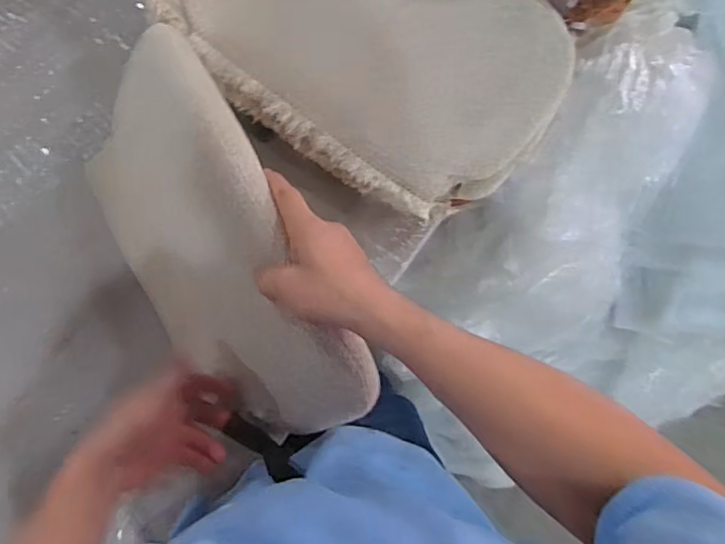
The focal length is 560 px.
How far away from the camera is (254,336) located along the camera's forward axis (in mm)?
556

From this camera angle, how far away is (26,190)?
2.169ft

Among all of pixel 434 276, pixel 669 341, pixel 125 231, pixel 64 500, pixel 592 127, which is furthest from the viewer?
pixel 669 341

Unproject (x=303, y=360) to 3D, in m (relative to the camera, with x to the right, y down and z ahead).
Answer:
(-0.057, 0.080, 0.523)

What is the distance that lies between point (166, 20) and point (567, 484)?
55.7cm

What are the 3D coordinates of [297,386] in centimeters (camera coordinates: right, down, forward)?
(-6.5, 11.0, 55.3)

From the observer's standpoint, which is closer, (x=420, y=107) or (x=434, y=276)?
(x=420, y=107)

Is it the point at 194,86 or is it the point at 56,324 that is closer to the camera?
the point at 194,86

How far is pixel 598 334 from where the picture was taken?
991 mm

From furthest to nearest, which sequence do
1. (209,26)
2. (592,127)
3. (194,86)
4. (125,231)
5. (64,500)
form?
(592,127) > (125,231) > (209,26) > (194,86) > (64,500)

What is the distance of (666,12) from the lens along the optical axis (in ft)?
2.918

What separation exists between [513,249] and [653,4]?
0.453m

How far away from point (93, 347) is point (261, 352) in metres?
0.231

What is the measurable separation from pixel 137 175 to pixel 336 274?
30.1 cm

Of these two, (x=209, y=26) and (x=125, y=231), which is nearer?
(x=209, y=26)

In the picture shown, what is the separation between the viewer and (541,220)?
2.582 ft

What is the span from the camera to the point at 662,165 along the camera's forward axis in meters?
0.849

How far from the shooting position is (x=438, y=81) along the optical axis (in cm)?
61.2

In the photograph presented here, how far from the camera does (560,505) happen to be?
1.321 feet

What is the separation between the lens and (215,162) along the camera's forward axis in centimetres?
48.7

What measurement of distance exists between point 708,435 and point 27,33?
5.298 feet

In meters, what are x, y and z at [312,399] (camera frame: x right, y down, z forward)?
(-0.051, 0.121, 0.551)

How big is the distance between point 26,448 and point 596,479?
1.913 feet
